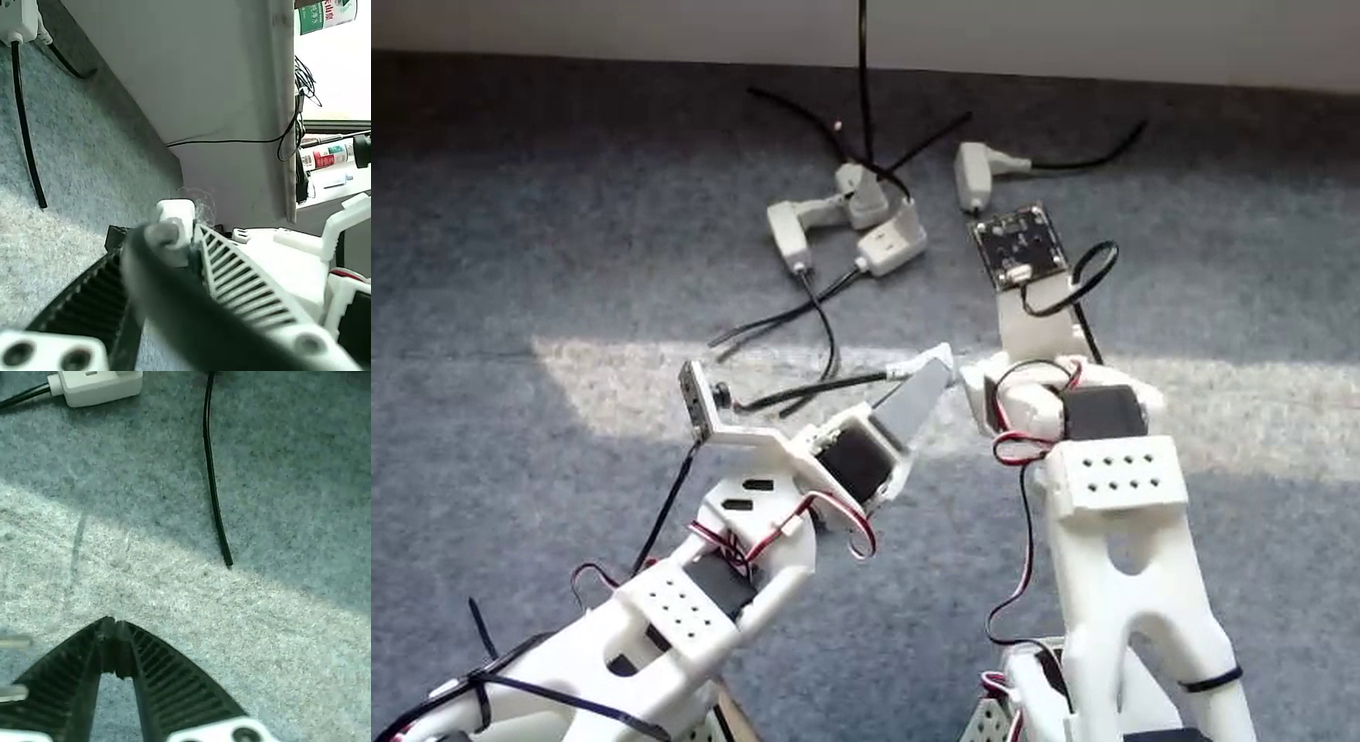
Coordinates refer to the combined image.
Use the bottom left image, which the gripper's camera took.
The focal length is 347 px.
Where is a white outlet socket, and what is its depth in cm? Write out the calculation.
Position in the image: (94, 384)
Opposite edges: (50, 389), (140, 389)
Span in the image = 140 - 50 = 90 px
Real span ≈ 5.5 cm
Depth = focal length · real span / span in the image = 347 · 5.5 / 90 = 21.2 cm
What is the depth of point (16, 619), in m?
0.197
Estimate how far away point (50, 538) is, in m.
0.207
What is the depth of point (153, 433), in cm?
22.7
